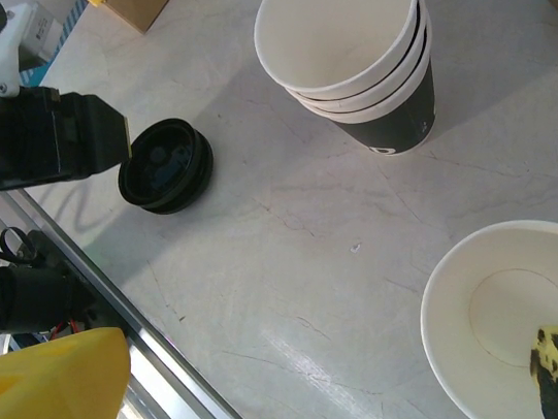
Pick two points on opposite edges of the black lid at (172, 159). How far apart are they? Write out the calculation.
True size ~ 8.5 cm
Edges: (146, 209), (190, 126)
Size in the image = sqrt((190 - 146)**2 + (209 - 126)**2) = 94 px
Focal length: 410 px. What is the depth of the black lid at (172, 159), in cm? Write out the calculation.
Distance = focal length * true size / size in the image = 410 * 8.5 / 94 = 37.1 cm
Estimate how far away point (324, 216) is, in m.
0.336
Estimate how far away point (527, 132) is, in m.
0.288
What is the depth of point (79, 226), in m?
0.452
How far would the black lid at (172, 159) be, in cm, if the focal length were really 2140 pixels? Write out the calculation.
Distance = focal length * true size / size in the image = 2140 * 8.5 / 94 = 193.5 cm
